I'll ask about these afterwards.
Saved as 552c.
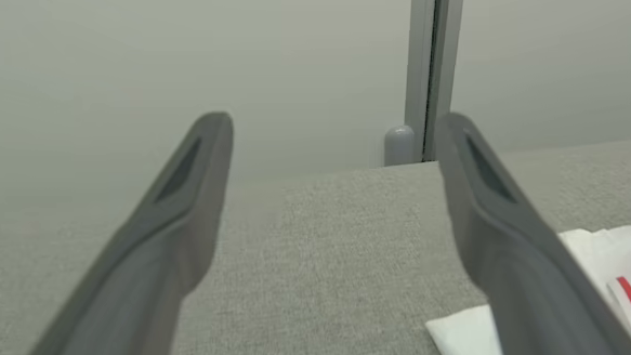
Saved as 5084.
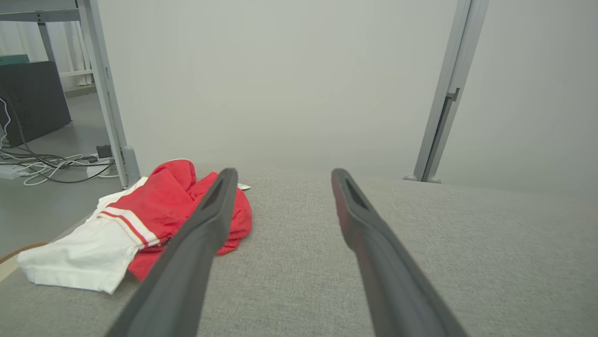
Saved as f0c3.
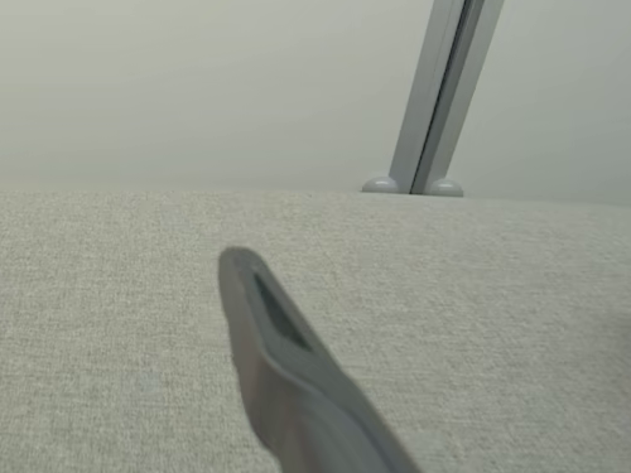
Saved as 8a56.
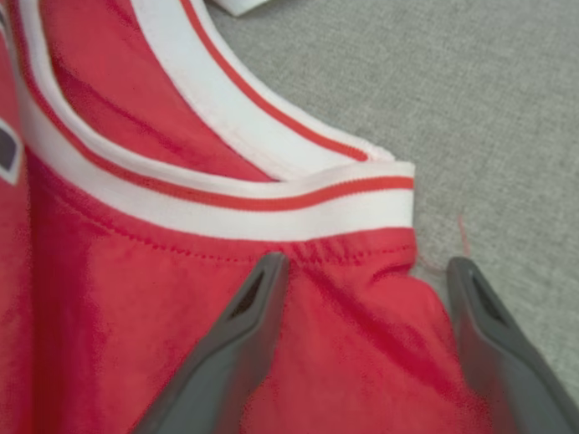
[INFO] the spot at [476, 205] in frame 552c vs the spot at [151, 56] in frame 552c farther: spot at [151, 56] in frame 552c
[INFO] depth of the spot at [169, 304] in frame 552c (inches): 3
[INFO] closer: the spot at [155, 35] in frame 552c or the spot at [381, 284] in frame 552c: spot at [381, 284] in frame 552c
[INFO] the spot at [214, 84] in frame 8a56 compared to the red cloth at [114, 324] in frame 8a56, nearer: red cloth at [114, 324] in frame 8a56
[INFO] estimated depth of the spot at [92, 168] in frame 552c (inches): 26
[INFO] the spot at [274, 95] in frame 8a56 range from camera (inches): 5
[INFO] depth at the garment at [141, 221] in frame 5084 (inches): 10
